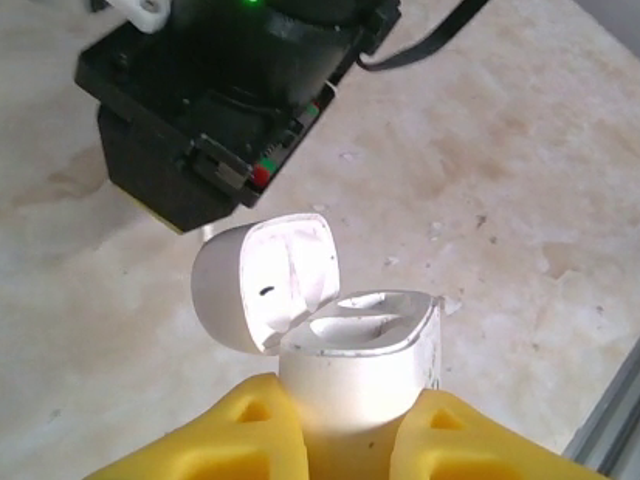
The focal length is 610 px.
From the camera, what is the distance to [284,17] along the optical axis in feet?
0.550

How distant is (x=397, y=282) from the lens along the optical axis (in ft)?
1.178

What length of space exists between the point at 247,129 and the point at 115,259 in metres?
0.142

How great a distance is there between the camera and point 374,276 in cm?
35.6

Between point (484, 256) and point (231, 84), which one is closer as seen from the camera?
point (231, 84)

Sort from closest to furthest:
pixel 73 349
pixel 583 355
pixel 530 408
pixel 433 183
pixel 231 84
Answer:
pixel 231 84
pixel 73 349
pixel 530 408
pixel 583 355
pixel 433 183

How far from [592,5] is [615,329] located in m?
0.498

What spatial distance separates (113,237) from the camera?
0.309 metres

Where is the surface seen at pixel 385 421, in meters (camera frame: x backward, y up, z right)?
(-0.083, -0.024, 0.009)

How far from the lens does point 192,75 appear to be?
19.2 centimetres

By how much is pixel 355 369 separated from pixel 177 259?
24.6cm

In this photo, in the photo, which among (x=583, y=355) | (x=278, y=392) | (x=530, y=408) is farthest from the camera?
(x=583, y=355)

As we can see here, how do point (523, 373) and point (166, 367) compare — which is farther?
point (523, 373)

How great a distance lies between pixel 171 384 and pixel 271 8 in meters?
0.181

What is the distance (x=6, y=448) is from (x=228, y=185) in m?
0.143

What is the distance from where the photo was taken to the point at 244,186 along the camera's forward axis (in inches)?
7.73

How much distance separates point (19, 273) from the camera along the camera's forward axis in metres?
0.283

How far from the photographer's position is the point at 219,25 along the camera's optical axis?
0.574ft

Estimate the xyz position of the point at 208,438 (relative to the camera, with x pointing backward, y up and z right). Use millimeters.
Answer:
(-74, -23, -13)

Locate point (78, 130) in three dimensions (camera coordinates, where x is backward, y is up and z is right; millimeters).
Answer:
(-335, 60, -132)

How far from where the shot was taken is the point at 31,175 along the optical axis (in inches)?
12.24

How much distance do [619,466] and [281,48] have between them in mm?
311

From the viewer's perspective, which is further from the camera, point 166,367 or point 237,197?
point 166,367
